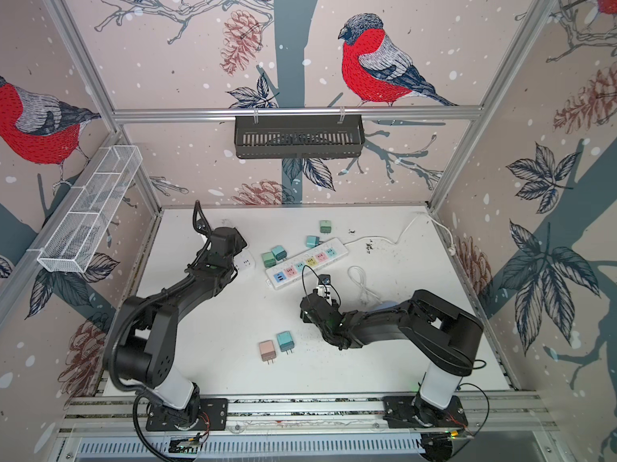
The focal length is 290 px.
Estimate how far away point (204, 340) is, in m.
0.877
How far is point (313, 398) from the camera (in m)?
0.779
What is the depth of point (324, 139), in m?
1.075
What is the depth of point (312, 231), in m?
1.135
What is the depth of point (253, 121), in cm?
93.2
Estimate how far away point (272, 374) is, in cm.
82.0
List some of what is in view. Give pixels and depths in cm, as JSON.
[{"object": "pink plug adapter", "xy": [266, 347], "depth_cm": 84.5}, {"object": "green plug adapter", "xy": [268, 260], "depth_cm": 104.4}, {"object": "teal plug adapter by strip", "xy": [311, 241], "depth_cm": 109.0}, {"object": "aluminium base rail", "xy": [247, 421], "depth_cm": 74.2}, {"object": "teal plug adapter front", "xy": [286, 342], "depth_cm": 84.5}, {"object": "teal plug adapter", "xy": [280, 254], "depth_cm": 105.3}]
